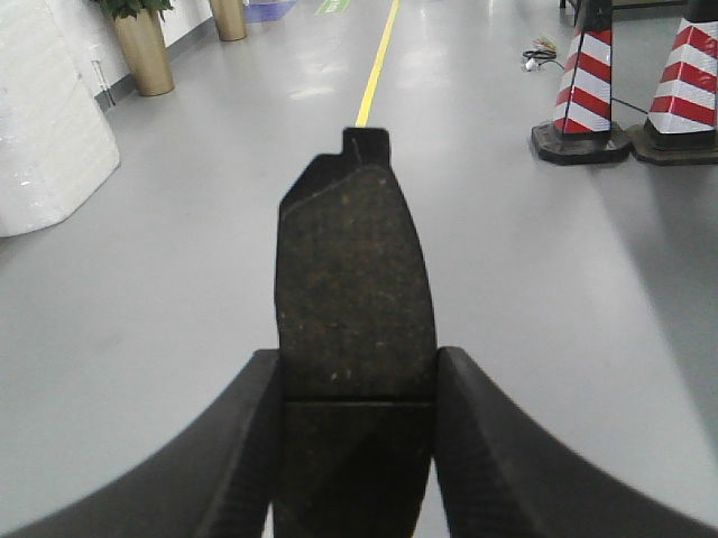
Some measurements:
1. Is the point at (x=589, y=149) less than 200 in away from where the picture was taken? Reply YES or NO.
YES
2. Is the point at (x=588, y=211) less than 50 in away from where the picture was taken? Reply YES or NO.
NO
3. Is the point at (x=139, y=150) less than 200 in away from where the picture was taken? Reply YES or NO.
YES
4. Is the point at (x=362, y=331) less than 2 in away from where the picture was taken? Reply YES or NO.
NO
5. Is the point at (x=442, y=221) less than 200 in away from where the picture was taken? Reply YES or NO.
YES
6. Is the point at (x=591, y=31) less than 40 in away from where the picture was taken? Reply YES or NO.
NO
